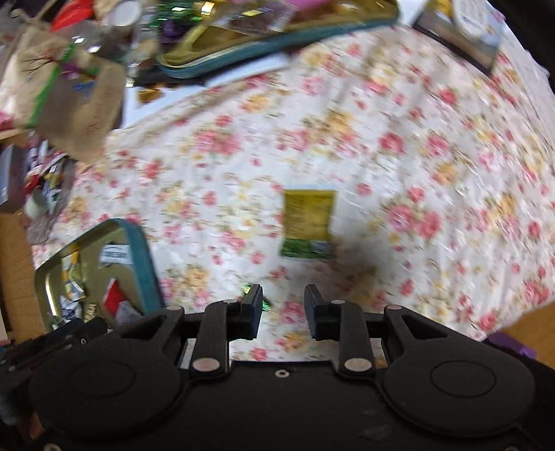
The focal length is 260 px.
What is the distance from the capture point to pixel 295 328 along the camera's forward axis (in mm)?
245

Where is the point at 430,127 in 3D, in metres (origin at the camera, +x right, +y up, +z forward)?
(0.155, 0.107, 0.228)

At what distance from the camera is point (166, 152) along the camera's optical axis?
0.915 feet

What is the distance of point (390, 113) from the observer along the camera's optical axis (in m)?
0.23

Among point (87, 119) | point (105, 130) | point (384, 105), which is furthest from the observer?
point (105, 130)

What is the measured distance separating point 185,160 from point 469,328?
1.211ft

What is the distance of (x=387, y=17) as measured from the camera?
0.678ft

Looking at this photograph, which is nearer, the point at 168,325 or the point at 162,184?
the point at 168,325

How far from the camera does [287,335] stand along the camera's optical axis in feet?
0.81

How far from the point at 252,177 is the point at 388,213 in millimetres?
139

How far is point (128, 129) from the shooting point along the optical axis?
0.28 meters

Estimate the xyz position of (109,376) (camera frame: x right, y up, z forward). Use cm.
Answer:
(-4.1, -3.5, 4.3)

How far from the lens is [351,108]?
0.24 meters

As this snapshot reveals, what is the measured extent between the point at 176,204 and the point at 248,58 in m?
0.19

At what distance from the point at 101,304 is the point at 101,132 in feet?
0.80

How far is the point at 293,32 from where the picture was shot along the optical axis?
21.3 centimetres

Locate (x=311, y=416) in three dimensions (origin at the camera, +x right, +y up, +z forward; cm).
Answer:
(0.5, -3.7, 4.1)

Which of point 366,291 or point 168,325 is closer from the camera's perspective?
point 168,325

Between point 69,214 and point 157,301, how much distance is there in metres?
0.21

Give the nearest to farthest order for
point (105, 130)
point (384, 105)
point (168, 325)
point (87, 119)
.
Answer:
point (168, 325) → point (384, 105) → point (87, 119) → point (105, 130)

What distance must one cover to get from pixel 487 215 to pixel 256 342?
282 millimetres

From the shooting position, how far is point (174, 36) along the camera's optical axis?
20.8 cm
